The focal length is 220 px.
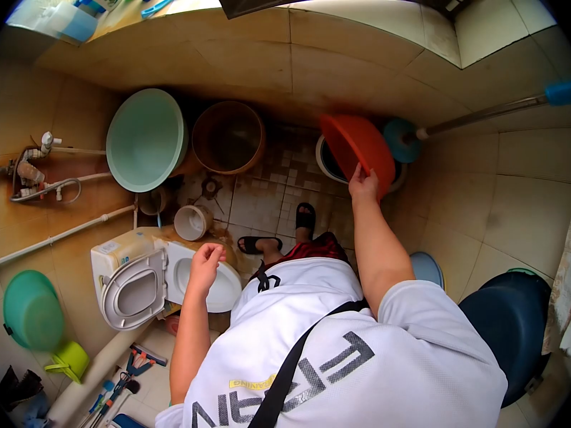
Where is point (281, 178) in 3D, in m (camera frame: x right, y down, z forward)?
(-0.024, -0.202, 1.243)

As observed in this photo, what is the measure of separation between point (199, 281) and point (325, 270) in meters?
0.281

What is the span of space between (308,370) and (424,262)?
2.261 ft

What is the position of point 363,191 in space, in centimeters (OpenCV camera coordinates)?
(19.5, -5.7, 52.7)

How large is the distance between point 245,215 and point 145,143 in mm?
721

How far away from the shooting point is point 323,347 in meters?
0.195

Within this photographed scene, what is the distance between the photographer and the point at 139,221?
3.697 ft

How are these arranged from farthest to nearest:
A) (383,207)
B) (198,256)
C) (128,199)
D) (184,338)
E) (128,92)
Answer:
(383,207)
(128,199)
(128,92)
(198,256)
(184,338)

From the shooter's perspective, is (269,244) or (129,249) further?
(269,244)

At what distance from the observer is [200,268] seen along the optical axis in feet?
1.429

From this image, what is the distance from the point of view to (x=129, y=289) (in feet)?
2.342

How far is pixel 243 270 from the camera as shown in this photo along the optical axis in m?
1.369

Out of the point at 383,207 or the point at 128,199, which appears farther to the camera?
the point at 383,207

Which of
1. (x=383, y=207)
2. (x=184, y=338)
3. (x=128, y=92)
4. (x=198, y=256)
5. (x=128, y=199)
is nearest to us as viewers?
(x=184, y=338)

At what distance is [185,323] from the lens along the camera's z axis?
0.376 metres

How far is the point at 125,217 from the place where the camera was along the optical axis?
100.4cm

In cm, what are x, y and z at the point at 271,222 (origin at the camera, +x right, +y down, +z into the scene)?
(-8.3, 5.3, 129.8)

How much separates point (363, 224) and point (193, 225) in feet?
3.741

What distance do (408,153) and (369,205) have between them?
0.339m

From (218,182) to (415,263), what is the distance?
113.2 cm

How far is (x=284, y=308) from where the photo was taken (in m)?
0.297

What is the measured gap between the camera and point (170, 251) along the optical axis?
977mm

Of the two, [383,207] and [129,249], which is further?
[383,207]
